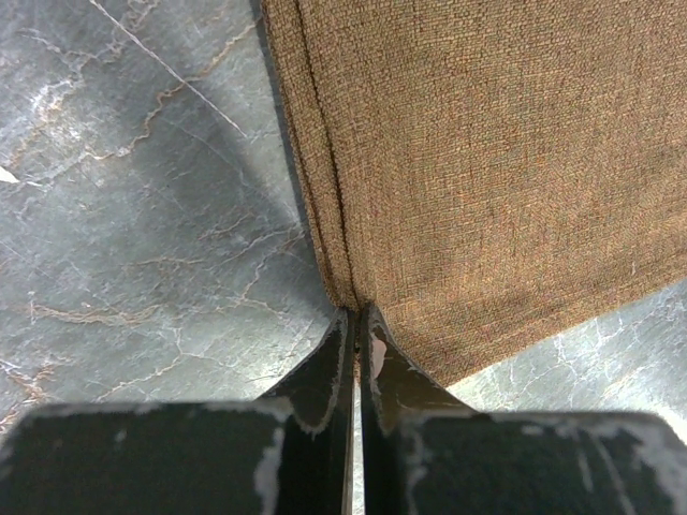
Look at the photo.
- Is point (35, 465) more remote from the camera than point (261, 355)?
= no
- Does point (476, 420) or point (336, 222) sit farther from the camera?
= point (336, 222)
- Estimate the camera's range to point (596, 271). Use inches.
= 6.8
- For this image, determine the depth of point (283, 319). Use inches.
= 5.8
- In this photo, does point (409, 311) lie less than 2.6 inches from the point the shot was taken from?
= no
